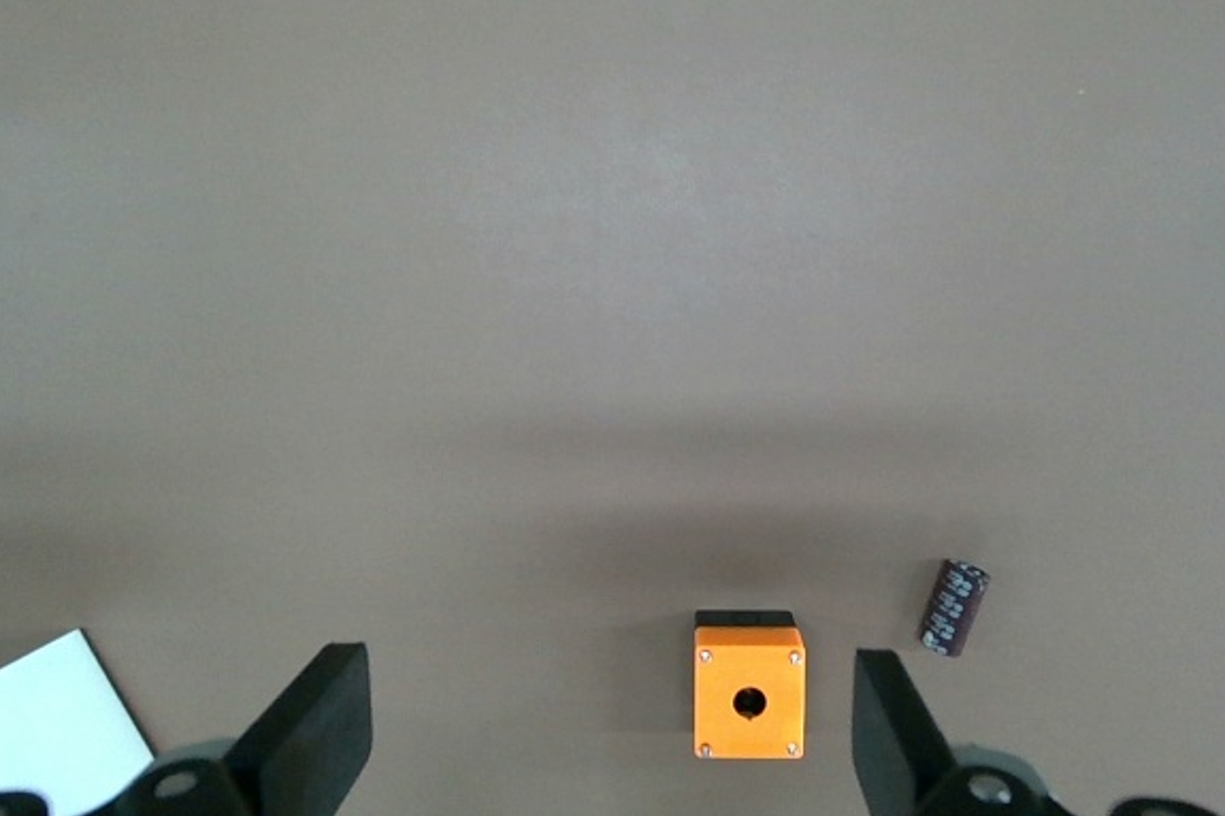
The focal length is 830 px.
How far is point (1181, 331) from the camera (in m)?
0.57
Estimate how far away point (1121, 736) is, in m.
0.60
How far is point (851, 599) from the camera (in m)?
0.59
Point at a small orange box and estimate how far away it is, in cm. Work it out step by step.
Position in the image: (746, 659)
Endpoints: (750, 612), (750, 757)
Apparent span = 757 - 612 = 145 px
Physical span ≈ 9.4 cm
Distance = focal length × physical span / apparent span = 830 × 9.4 / 145 = 53.8 cm
